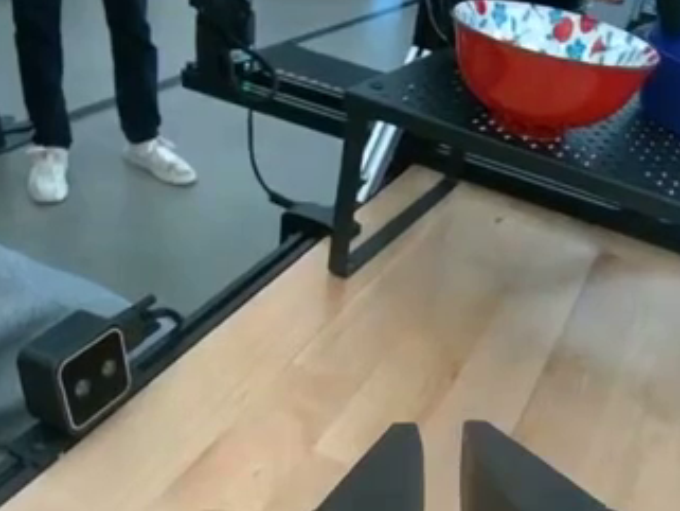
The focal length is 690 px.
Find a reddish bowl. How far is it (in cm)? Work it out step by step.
Position in the image: (558, 66)
Endpoints: (458, 57), (639, 91)
Size in the image = √((639 - 458)² + (91 - 57)²) = 184 px
Real size ≈ 9.9 cm
Distance = focal length · real size / size in the image = 690 · 9.9 / 184 = 37.1 cm
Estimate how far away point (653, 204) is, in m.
0.37
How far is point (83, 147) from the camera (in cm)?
246.8
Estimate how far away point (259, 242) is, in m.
2.11
